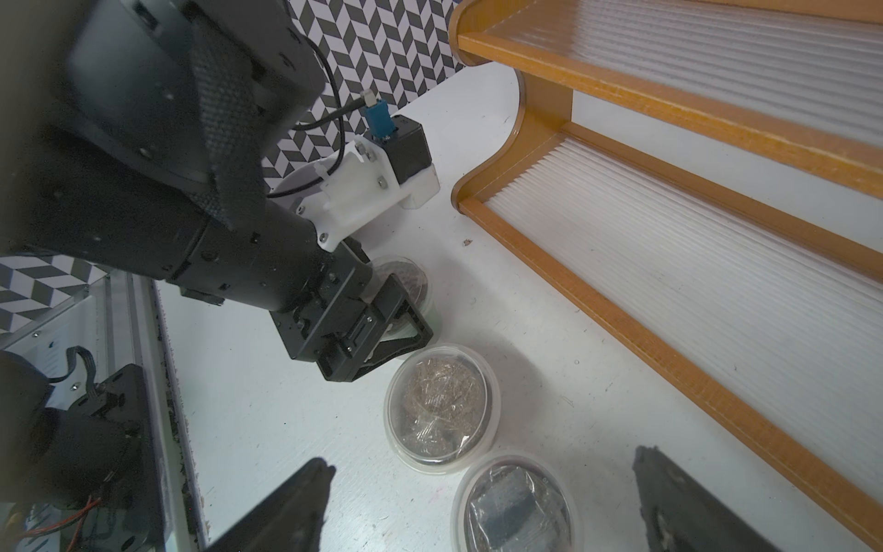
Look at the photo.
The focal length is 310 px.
Ignore everything else; how wide is the lid at (443, 395) in millimeters?

approx. 77 millimetres

distance camera the lid at (443, 395)
I need it in millimeters.

approx. 204 millimetres

